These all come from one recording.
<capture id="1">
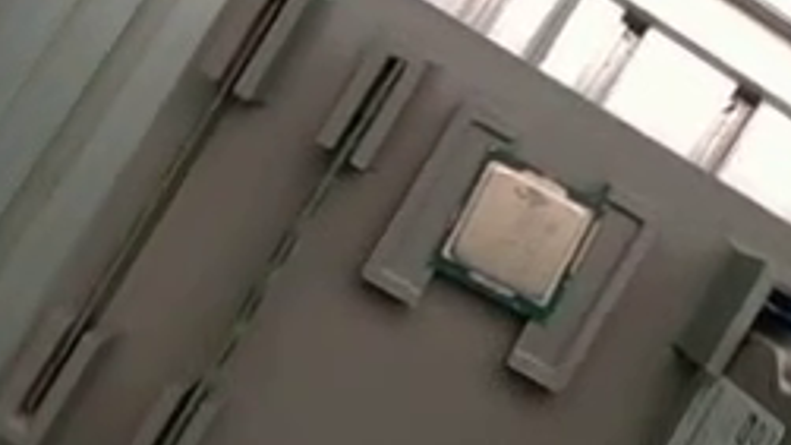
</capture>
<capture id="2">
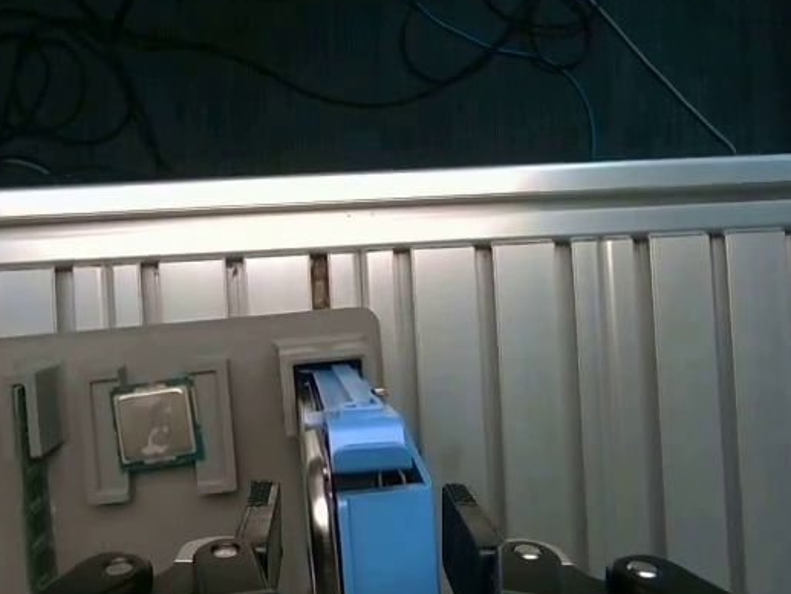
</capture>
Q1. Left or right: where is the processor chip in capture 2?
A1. left

